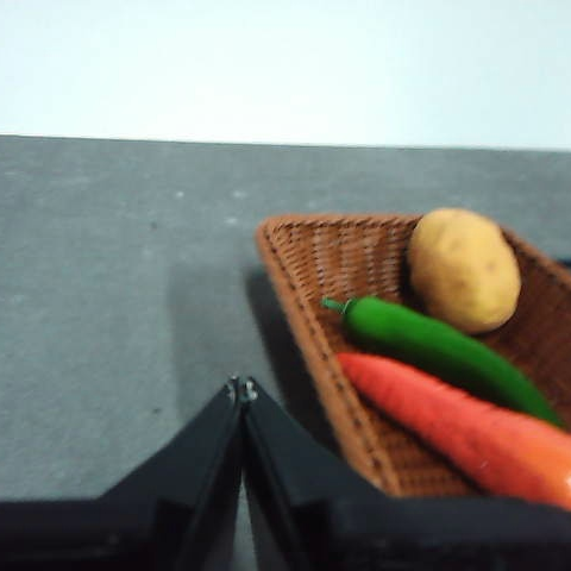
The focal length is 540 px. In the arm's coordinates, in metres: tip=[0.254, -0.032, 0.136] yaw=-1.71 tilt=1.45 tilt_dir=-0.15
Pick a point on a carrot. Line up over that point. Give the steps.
Carrot: at (471, 433)
Going straight down, the gripper lands: below the image
Error right in the image: about 0.113 m
Error up in the image: about 0.085 m
Image right, in the arm's axes = (cos(yaw), sin(yaw)) = (cos(-1.71), sin(-1.71)) = (-0.139, -0.990)
Image up, in the arm's axes = (-sin(yaw), cos(yaw)) = (0.990, -0.139)
Move = error right * image right + error up * image up = 0.113 * (-0.139, -0.990) + 0.085 * (0.990, -0.139) = (0.068, -0.124) m
Target = tip + move = (0.254, -0.032) + (0.068, -0.124) = (0.322, -0.156) m
Length of the move = sqrt(0.068^2 + (-0.124)^2) = 0.141 m
Lined up before the move (within 0.02 m)? 0.141 >= 0.02, so no
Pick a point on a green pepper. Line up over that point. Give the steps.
Green pepper: at (437, 352)
Going straight down, the gripper lands: below the image
Error right in the image: about 0.120 m
Error up in the image: about 0.153 m
Image right, in the arm's axes = (cos(yaw), sin(yaw)) = (cos(-1.71), sin(-1.71)) = (-0.139, -0.990)
Image up, in the arm's axes = (-sin(yaw), cos(yaw)) = (0.990, -0.139)
Move = error right * image right + error up * image up = 0.120 * (-0.139, -0.990) + 0.153 * (0.990, -0.139) = (0.135, -0.140) m
Target = tip + move = (0.254, -0.032) + (0.135, -0.140) = (0.389, -0.172) m
Length of the move = sqrt(0.135^2 + (-0.140)^2) = 0.194 m
Lined up before the move (within 0.02 m)? 0.194 >= 0.02, so no
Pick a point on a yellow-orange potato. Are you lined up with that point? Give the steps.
Yellow-orange potato: at (464, 270)
Going straight down, the gripper lands: below the image
Error right in the image: about 0.146 m
Error up in the image: about 0.203 m
Image right, in the arm's axes = (cos(yaw), sin(yaw)) = (cos(-1.71), sin(-1.71)) = (-0.139, -0.990)
Image up, in the arm's axes = (-sin(yaw), cos(yaw)) = (0.990, -0.139)
Move = error right * image right + error up * image up = 0.146 * (-0.139, -0.990) + 0.203 * (0.990, -0.139) = (0.181, -0.173) m
Target = tip + move = (0.254, -0.032) + (0.181, -0.173) = (0.435, -0.205) m
Length of the move = sqrt(0.181^2 + (-0.173)^2) = 0.250 m
Lined up (within 0.02 m)? 0.250 >= 0.02, so no
